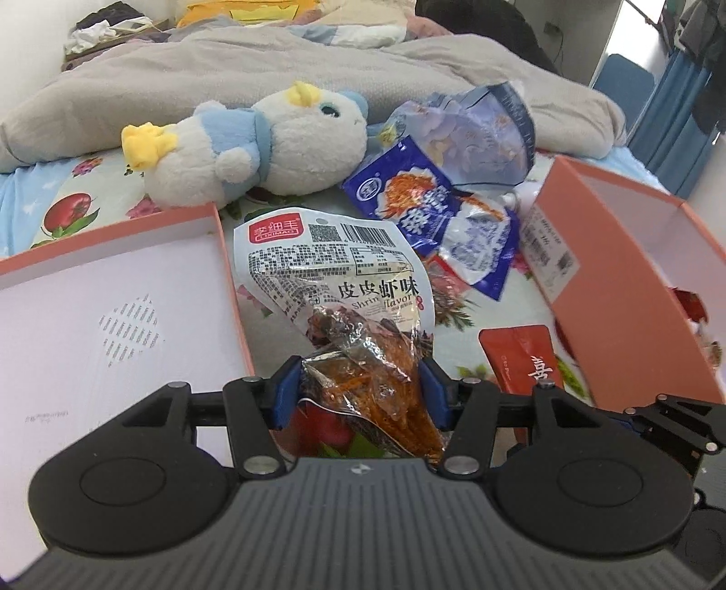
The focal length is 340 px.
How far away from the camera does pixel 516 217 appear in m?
0.34

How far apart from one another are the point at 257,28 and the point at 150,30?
0.99m

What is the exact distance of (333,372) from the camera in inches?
5.61

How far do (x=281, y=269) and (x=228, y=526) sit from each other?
139mm

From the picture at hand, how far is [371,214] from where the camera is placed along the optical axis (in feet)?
1.04

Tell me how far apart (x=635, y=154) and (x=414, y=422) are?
9.127 feet

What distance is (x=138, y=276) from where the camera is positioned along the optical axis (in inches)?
9.46

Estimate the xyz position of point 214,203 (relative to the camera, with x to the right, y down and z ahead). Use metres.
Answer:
(-0.126, -0.069, 0.264)

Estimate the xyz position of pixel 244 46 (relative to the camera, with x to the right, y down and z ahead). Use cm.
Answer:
(-22.3, -44.4, 49.4)

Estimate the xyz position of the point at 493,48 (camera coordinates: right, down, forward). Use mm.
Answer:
(323, -587, 652)

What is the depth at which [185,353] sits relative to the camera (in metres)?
0.21

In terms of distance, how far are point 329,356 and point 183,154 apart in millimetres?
212

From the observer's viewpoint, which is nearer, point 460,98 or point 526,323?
point 526,323

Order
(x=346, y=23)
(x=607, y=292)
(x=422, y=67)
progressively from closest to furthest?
(x=607, y=292)
(x=422, y=67)
(x=346, y=23)

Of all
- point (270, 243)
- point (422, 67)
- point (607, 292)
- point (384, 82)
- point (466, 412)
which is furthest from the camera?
point (422, 67)

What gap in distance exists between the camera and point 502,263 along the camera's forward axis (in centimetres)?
32.1

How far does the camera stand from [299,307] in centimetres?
16.7

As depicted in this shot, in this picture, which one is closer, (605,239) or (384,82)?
(605,239)

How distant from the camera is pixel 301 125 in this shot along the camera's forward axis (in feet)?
0.91

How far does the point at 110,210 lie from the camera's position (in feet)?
0.94

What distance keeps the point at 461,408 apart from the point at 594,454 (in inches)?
1.97

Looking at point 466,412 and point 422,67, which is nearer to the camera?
point 466,412

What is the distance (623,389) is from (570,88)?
83.9 centimetres
